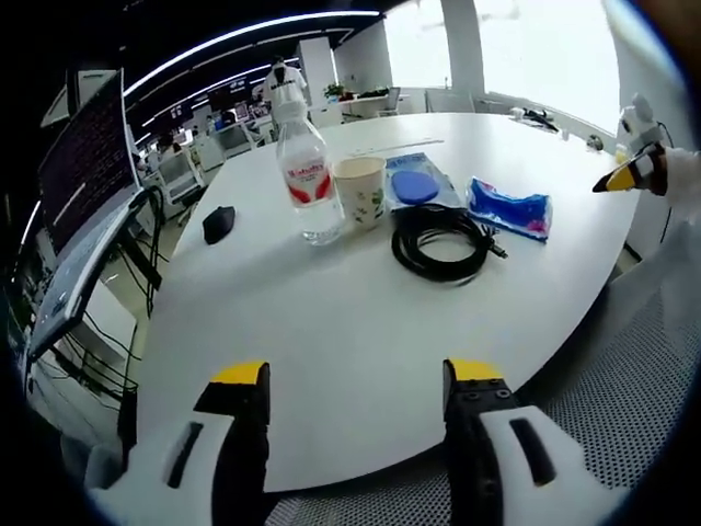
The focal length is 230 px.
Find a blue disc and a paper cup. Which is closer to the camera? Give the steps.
Blue disc: pixel (414, 186), depth ≈ 35.4 cm
Paper cup: pixel (366, 175), depth ≈ 24.3 cm
Comparison: 24.3 < 35.4
Closer to the camera: paper cup
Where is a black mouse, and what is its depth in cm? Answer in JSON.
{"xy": [217, 224], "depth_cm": 34.4}
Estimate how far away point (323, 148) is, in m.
0.22
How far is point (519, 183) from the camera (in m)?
0.36
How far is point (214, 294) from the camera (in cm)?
25.4
